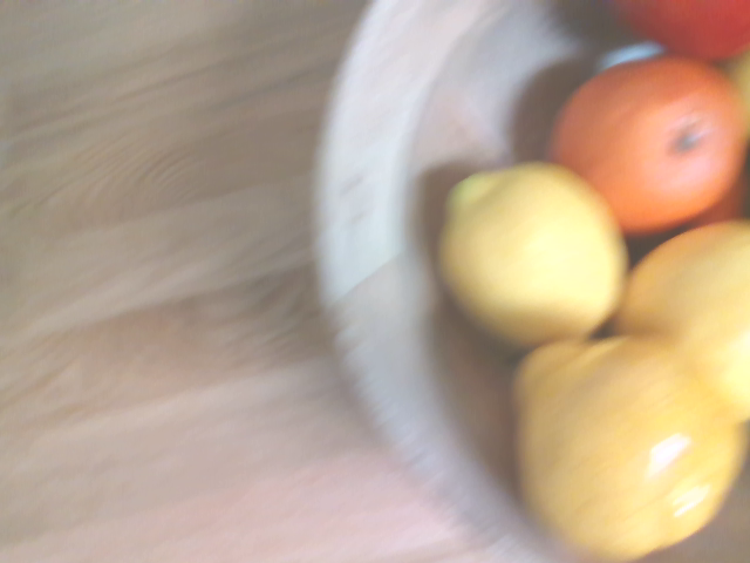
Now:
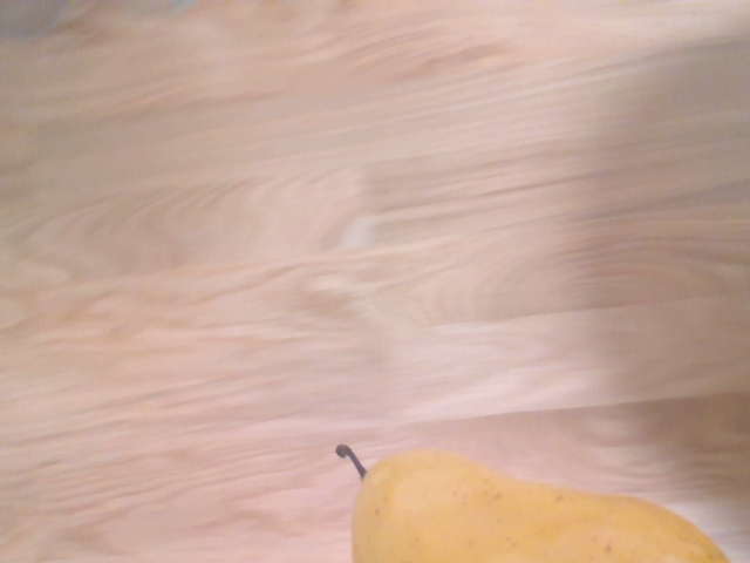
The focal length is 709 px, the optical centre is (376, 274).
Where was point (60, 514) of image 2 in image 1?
out of view
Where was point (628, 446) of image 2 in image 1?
[241, 320]
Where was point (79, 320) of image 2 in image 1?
out of view
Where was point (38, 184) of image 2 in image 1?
out of view
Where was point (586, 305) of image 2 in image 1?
[201, 199]
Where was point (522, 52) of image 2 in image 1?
out of view
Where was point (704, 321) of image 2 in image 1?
[303, 200]
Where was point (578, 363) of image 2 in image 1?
[195, 252]
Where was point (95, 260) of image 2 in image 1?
out of view
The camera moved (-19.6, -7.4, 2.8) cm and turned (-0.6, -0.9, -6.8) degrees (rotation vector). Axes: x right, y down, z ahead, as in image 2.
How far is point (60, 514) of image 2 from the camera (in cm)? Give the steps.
In image 1: out of view, so can't triangulate
Estimated depth ≈ 37.8 cm
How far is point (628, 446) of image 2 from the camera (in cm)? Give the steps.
In image 1: (241, 320)
Lens distortion: small
Without the rotation = (241, 320) rotated by (0.6, 0.9, 6.8) degrees = (249, 297)
Disparity in x = 249 - 628 = -379 px
Pixels from centre = 249 - 376 = -127 px
Depth = (focal length * move right - pixels from centre * move ahead) / disparity = (709 * (-19.6) - (-127) * 2.8) / (-379) = (-13896.4 - (-355.6)) / (-379) = -13540.8 / (-379) = 35.7 cm
